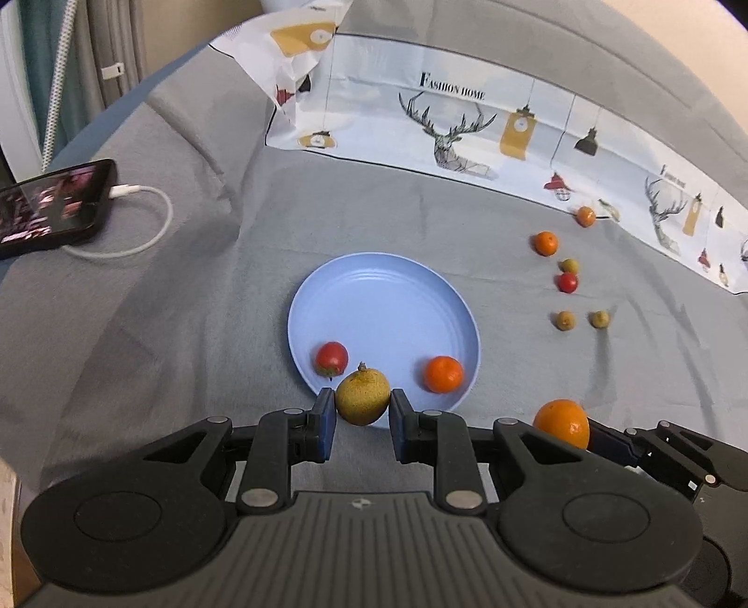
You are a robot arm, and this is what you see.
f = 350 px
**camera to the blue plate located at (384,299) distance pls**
About 38.4 cm from the camera.

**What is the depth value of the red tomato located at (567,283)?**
That's 45.4 cm.

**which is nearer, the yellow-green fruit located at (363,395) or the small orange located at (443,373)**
The yellow-green fruit sits closer.

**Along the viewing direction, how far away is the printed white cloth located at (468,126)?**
About 59.6 cm from the camera.

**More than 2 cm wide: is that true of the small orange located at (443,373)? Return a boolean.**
true

